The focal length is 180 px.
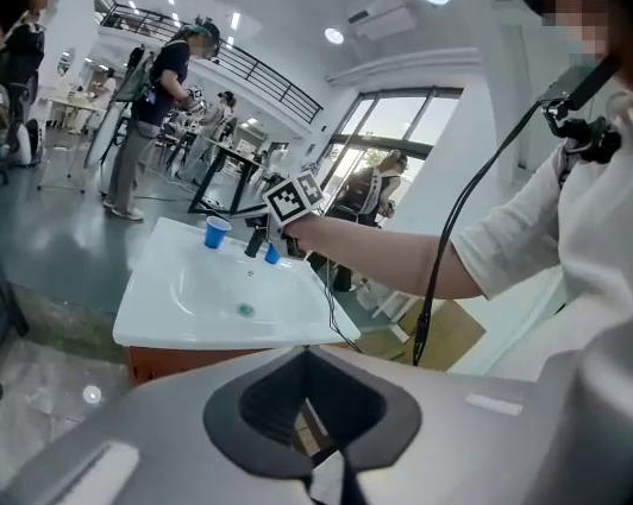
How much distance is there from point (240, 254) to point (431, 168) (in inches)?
117.97

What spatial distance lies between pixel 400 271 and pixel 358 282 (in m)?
2.055

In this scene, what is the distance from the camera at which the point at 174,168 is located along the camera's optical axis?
2320 mm

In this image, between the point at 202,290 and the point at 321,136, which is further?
the point at 321,136

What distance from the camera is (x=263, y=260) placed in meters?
0.608

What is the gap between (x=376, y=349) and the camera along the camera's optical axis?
1.556 meters

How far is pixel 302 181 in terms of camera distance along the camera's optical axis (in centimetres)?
28.4

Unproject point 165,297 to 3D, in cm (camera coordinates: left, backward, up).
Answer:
(27.1, -25.8, -8.0)

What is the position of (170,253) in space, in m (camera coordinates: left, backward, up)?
(0.345, -0.353, 0.000)

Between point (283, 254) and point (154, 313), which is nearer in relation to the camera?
point (154, 313)

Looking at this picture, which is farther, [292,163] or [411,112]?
[292,163]

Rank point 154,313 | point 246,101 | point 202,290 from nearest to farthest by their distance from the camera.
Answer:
point 154,313
point 202,290
point 246,101

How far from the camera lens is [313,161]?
15.832 ft

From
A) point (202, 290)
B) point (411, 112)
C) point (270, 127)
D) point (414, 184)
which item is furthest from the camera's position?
point (270, 127)

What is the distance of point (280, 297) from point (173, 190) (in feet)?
7.319

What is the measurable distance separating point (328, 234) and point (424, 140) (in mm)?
3916

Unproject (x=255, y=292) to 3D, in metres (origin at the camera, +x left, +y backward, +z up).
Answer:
(0.161, -0.448, -0.106)

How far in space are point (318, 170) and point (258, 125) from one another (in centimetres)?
231.6

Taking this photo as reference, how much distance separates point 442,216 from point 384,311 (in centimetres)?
149.6

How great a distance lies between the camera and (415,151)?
117.25 inches

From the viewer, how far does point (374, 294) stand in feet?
6.769

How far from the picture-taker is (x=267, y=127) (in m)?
4.654

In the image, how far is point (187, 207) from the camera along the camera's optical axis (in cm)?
165.4
